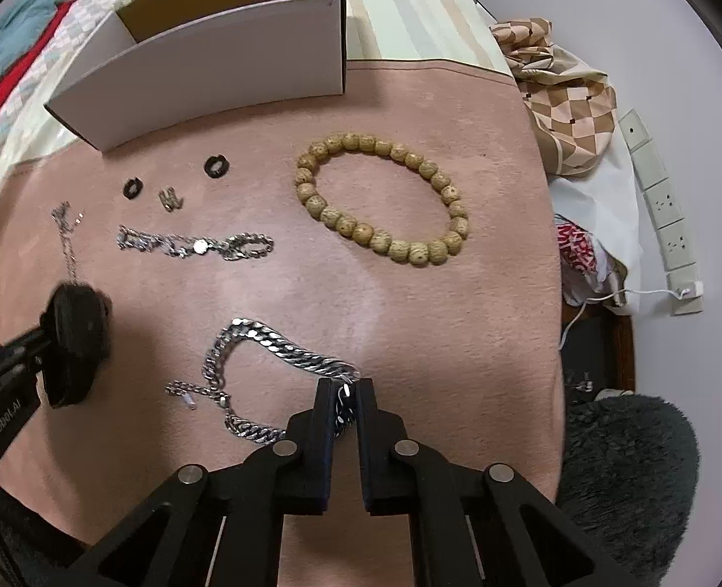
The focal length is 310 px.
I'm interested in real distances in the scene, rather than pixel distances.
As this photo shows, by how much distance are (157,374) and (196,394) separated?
0.024 metres

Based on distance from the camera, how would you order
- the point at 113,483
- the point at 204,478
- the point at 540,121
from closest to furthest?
the point at 204,478
the point at 113,483
the point at 540,121

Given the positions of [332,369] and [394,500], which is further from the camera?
[332,369]

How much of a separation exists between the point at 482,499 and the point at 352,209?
125mm

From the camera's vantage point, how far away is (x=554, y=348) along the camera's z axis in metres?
0.133

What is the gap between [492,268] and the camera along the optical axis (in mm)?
138

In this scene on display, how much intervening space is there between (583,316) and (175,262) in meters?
0.730

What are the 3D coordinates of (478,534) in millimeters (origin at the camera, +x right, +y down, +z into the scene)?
(31, 61, 56)

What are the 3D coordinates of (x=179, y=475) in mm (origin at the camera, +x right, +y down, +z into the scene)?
(-45, 46, 57)

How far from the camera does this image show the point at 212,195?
0.139 meters

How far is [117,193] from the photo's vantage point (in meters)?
0.138

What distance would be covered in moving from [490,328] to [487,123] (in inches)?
4.83

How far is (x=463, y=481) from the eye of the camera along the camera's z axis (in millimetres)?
67

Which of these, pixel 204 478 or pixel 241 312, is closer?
pixel 204 478

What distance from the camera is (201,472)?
0.060m

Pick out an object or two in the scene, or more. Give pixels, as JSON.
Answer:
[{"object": "heavy curb-link bracelet", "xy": [267, 342]}, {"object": "silver charm bracelet", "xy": [197, 244]}, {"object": "tan wooden bead bracelet", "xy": [386, 198]}]

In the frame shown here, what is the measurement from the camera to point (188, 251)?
13.3cm

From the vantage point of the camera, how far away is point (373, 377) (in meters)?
0.127
